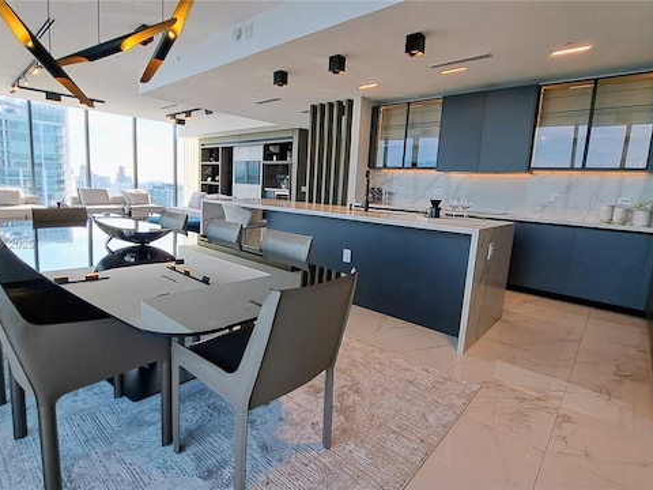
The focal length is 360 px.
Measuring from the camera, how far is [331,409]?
5.14 feet

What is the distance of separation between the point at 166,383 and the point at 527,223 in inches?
158

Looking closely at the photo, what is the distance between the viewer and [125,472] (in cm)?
134

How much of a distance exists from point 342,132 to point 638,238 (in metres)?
3.54

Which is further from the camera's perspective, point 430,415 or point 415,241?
point 415,241

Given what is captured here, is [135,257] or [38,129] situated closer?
[135,257]

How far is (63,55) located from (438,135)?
4930 millimetres

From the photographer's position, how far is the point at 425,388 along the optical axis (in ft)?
7.08

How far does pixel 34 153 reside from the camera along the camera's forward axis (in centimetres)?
805

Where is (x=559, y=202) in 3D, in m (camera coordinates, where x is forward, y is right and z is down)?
(4.45, 2.65, -0.49)

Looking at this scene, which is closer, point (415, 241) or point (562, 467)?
point (562, 467)

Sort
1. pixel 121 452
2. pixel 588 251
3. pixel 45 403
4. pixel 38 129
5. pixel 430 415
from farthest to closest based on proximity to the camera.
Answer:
pixel 38 129, pixel 588 251, pixel 430 415, pixel 121 452, pixel 45 403

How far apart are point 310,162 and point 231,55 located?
7.94ft

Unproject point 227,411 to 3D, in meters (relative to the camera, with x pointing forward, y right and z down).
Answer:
(1.77, -0.50, 0.83)

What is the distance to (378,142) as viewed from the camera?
17.9ft

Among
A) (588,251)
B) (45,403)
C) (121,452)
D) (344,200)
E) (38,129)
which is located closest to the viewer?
(45,403)

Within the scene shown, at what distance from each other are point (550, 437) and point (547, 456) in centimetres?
17

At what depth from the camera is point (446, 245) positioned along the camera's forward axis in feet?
9.27

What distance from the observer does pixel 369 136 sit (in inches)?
213

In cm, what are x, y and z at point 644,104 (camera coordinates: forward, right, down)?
(392, 313, -140)

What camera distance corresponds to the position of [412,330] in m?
3.00

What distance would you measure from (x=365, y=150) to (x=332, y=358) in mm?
4334

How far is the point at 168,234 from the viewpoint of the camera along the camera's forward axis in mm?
2598
